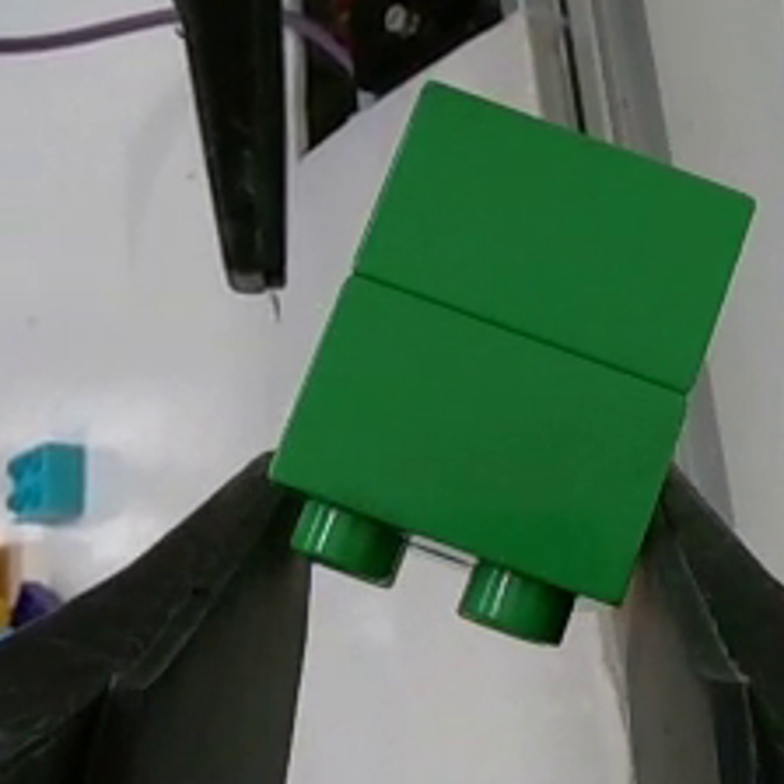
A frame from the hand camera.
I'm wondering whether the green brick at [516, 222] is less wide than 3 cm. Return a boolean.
True
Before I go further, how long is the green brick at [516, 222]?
About 3.1 cm.
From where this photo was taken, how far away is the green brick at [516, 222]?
About 12.0 cm.
